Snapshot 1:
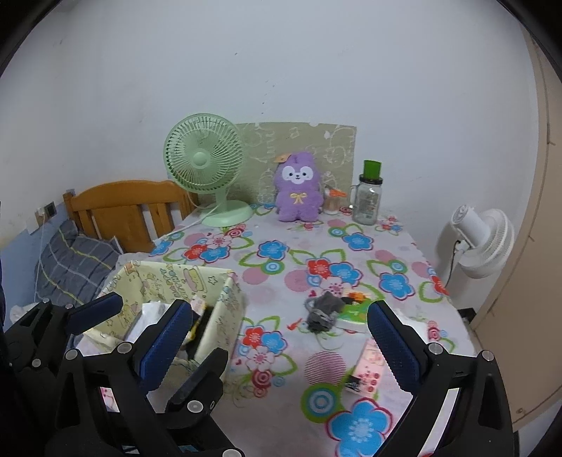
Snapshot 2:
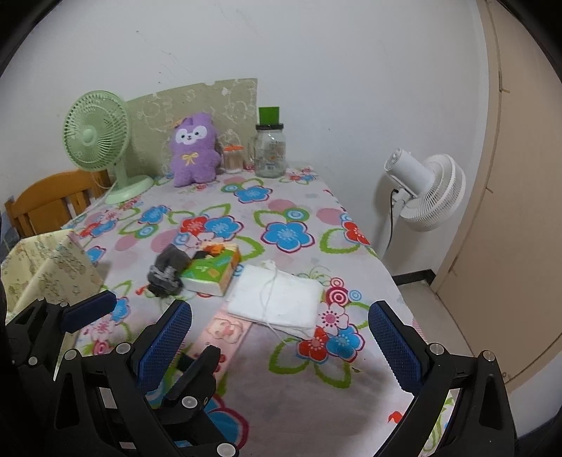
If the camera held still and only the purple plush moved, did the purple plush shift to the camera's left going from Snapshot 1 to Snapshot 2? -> Yes
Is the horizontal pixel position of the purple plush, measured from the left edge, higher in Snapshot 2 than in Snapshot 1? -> No
